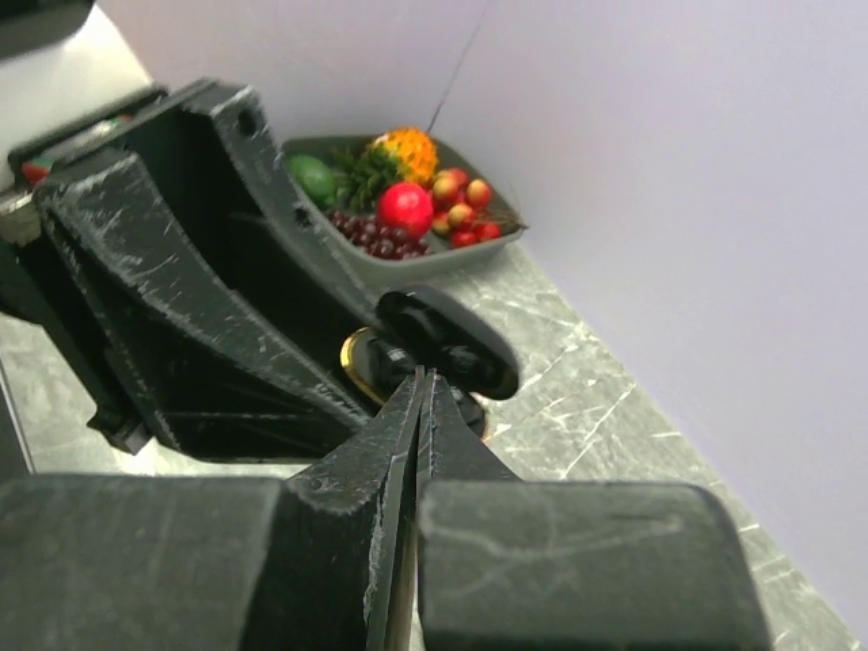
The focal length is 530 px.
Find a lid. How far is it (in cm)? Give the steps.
Location: (438, 331)
Endpoints: (385, 293), (517, 387)
Size in the image = √((517 − 385)² + (387 − 293)²) = 162 px
Physical size ≈ 5.2 cm
Distance = focal length × physical size / size in the image = 530 × 5.2 / 162 = 17.0 cm
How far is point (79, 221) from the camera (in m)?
0.115
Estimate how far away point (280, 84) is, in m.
0.732
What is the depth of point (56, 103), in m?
0.129
